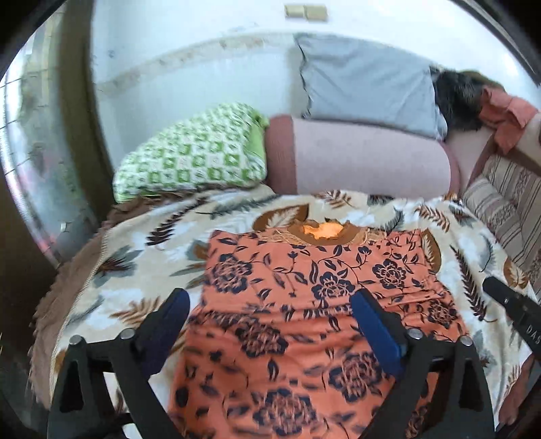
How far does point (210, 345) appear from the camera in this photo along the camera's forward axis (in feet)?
0.816

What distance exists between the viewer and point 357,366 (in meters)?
0.213

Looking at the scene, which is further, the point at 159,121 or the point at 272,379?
the point at 159,121

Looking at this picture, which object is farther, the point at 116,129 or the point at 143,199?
the point at 116,129

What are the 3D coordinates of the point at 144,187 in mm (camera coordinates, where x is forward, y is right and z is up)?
(547, -384, 138)

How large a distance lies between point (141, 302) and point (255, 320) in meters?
0.219

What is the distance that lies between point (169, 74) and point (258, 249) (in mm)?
907

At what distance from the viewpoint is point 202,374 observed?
208 mm

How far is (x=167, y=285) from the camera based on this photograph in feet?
1.148

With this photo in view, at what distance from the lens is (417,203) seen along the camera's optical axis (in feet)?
1.738

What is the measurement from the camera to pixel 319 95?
1.986ft

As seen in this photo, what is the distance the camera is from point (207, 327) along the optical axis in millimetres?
270

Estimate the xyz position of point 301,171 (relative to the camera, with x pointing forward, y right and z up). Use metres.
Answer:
(0.624, 0.101, 0.188)

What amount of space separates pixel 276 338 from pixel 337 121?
2.327 ft

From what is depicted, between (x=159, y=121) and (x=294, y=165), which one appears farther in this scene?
(x=159, y=121)

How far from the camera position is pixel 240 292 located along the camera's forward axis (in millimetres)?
320

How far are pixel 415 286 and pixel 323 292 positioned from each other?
185 millimetres

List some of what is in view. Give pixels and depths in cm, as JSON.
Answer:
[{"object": "grey pillow", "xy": [365, 84], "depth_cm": 55.9}, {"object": "green checked pillow", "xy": [193, 159], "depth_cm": 54.2}, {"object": "pink bolster", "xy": [365, 162], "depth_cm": 59.5}, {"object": "leaf-print blanket", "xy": [142, 257], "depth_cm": 41.7}, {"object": "orange garment", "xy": [304, 304], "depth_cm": 30.4}]
